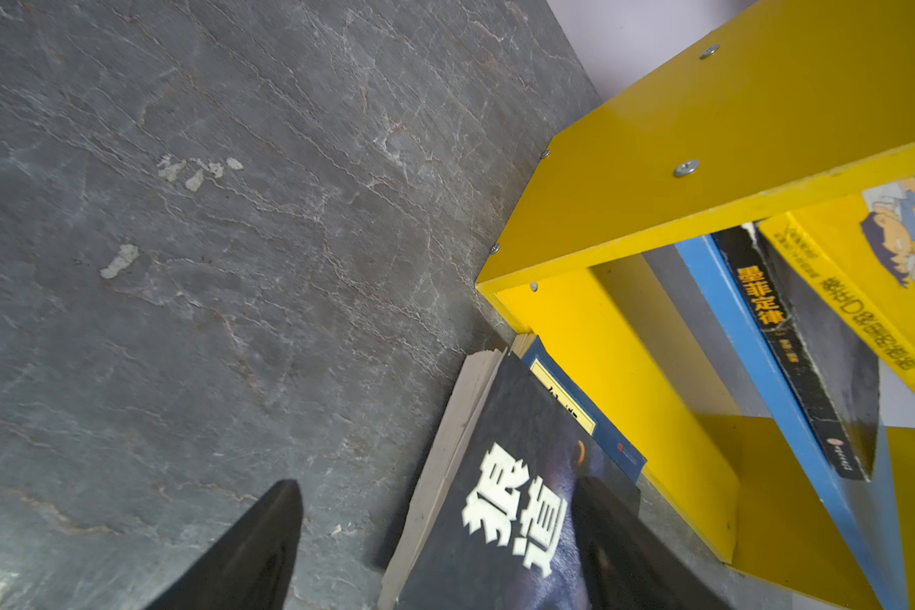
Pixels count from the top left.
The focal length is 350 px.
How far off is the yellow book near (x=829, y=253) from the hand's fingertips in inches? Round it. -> 7 in
